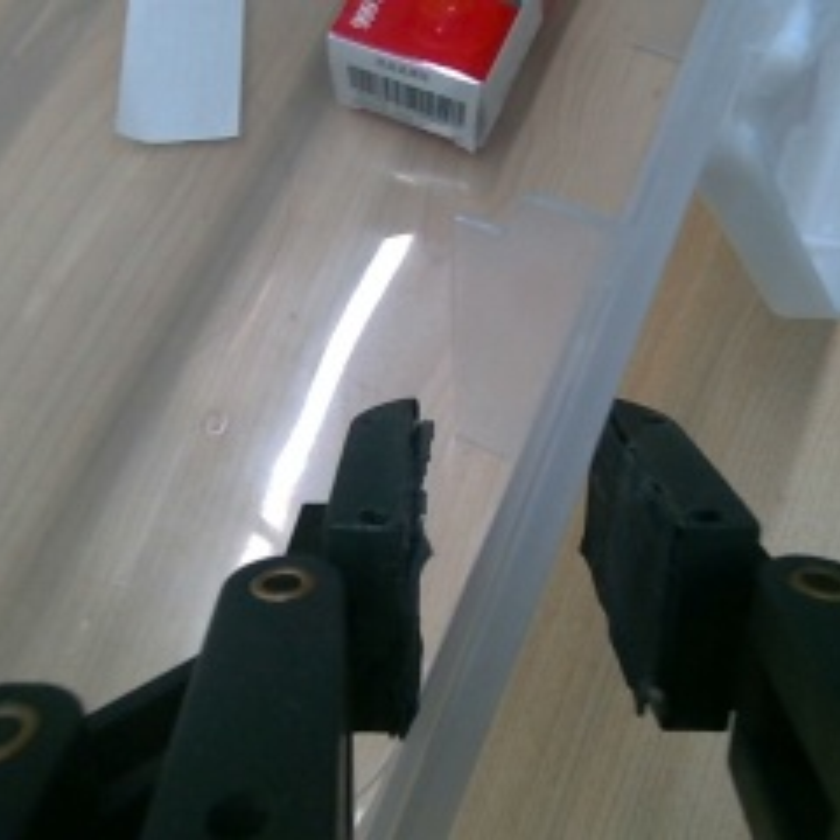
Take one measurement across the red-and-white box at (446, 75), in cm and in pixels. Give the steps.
Actual size: about 4.4 cm
Endpoints: (334, 75), (512, 75)
Size in pixels = 512 - 334 = 178 px
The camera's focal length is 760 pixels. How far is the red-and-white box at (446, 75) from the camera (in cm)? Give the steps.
Depth = focal length * actual size / size in pixels = 760 * 4.4 / 178 = 18.8 cm
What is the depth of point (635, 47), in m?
0.21
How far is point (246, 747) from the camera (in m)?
0.05
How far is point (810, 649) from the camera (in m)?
0.06
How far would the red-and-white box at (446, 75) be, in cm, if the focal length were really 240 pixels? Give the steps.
Depth = focal length * actual size / size in pixels = 240 * 4.4 / 178 = 5.9 cm
